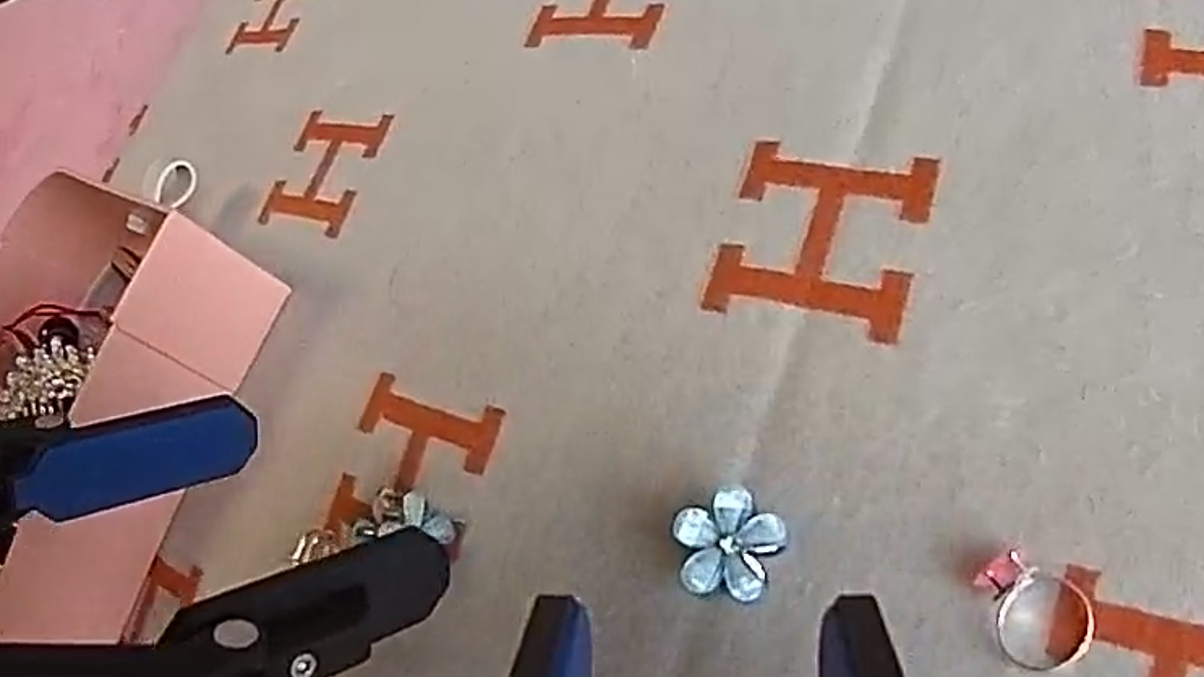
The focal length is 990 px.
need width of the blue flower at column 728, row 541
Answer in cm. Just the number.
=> 2.2
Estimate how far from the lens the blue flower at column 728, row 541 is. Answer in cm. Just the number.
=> 18.5
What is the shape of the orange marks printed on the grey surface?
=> The orange marks are shaped like the capital letter H.
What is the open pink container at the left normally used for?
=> Storing small items
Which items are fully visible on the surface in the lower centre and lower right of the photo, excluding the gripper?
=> Blue flower-shaped ornament, ring with a pink stone
